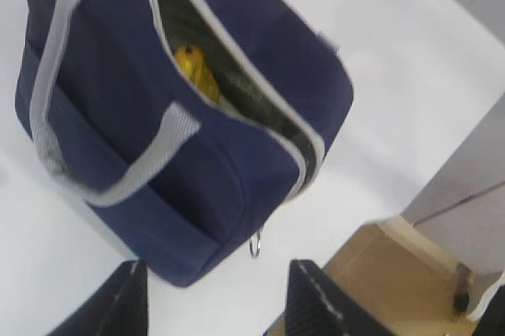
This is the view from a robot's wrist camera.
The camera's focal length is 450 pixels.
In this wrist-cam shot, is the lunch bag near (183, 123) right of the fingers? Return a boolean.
false
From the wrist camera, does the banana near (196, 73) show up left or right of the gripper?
Left for the banana near (196, 73).
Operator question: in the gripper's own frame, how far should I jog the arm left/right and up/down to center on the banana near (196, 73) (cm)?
The gripper should go 1.3 centimetres left and 2.8 centimetres up.
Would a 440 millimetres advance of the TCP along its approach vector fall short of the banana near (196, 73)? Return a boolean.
false
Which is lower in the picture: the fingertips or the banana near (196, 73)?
In the picture, the fingertips appear lower than the banana near (196, 73).
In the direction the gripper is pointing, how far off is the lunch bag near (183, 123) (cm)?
Still 12.8 centimetres.
